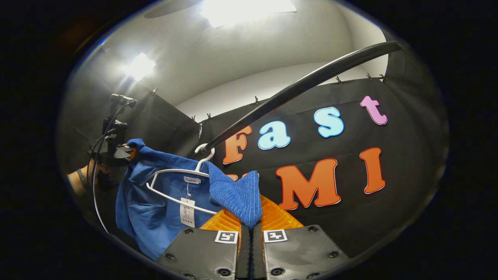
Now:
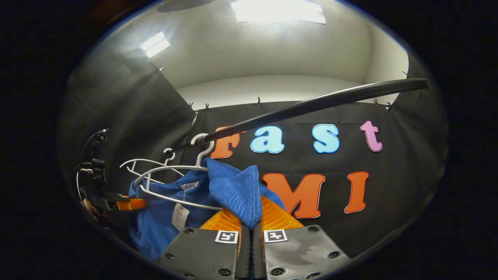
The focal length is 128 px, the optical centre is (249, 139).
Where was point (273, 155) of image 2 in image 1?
[281, 149]
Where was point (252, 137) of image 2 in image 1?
[258, 136]
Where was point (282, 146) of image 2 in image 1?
[288, 138]
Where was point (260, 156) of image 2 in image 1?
[269, 152]
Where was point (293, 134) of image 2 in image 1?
[296, 124]
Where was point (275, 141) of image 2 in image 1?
[280, 135]
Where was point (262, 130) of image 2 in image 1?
[265, 127]
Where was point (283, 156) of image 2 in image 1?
[292, 148]
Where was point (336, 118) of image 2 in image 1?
[334, 100]
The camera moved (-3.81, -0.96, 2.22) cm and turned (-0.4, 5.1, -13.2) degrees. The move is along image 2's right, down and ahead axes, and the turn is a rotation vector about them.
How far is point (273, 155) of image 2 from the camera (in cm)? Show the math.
In image 1: (281, 149)
Lens distortion: small
Corrected for the turn = (281, 149) rotated by (0.4, -5.1, 13.2) degrees = (266, 154)
Disparity in x = 266 - 273 = -7 px, too small to triangulate
Estimated depth: about 84.4 cm
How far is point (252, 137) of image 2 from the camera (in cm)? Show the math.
In image 1: (258, 136)
Lens distortion: small
Corrected for the turn = (258, 136) rotated by (0.4, -5.1, 13.2) degrees = (247, 136)
Disparity in x = 247 - 252 = -5 px, too small to triangulate
Estimated depth: about 97.0 cm
